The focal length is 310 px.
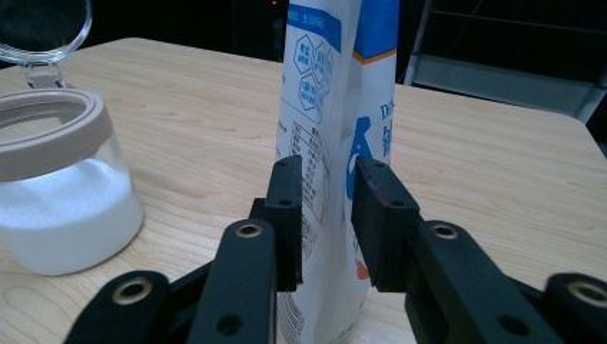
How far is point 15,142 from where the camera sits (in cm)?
14.4

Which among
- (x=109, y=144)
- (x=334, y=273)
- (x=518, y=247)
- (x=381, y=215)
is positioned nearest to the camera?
(x=381, y=215)

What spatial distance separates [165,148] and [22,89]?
0.931ft

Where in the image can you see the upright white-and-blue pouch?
(337, 86)

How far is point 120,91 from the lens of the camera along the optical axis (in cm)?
42.7

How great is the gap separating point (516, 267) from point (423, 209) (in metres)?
0.072

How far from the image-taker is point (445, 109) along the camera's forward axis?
1.337 feet

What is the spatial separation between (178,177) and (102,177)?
0.095 meters

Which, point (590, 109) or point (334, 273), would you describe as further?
point (590, 109)

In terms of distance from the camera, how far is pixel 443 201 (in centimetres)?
26.0

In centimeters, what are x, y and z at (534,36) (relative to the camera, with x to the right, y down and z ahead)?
(94.7, -55.3, 126.2)

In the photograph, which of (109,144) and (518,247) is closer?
(109,144)

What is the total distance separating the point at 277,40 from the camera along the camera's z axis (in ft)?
5.189

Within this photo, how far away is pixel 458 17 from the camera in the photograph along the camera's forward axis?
1359 millimetres

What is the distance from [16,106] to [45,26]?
0.173 feet

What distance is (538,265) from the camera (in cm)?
20.9

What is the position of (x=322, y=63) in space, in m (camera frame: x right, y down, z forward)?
(0.006, -0.032, 0.091)

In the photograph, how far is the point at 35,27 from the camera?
19.0 centimetres
